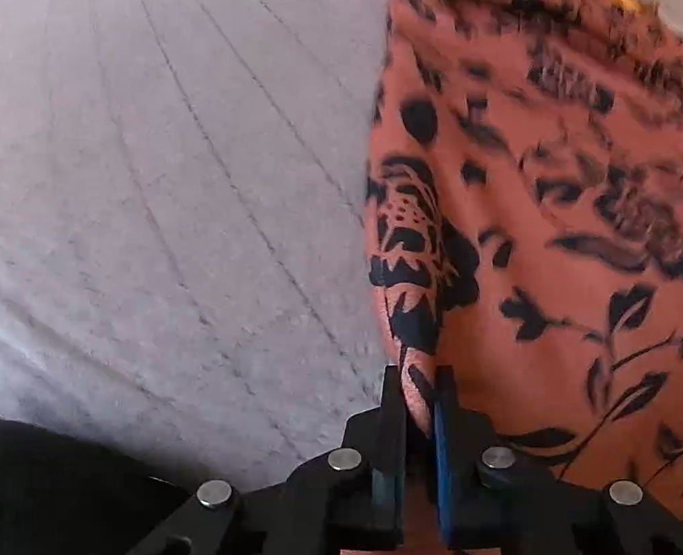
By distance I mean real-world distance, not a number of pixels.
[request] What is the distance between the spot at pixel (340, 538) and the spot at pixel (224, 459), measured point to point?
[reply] Best guess: 7.5 cm.
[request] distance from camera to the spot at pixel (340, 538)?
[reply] 6.7 cm or so.
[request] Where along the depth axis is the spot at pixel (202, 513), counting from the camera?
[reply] I'd say 6.5 cm.
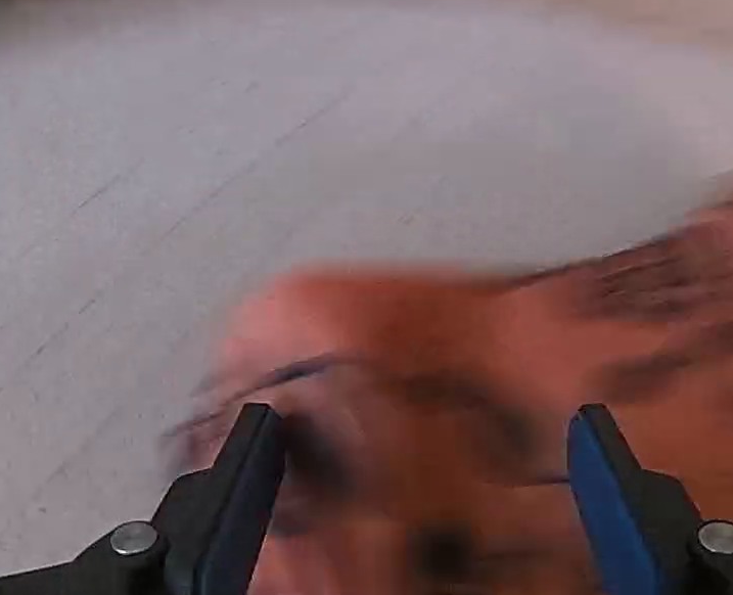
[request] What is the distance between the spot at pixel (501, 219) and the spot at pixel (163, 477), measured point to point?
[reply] Best guess: 17.5 cm.
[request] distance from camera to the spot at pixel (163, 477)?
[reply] 17.8 cm or so.
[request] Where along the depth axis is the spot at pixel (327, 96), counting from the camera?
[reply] I'd say 29.9 cm.
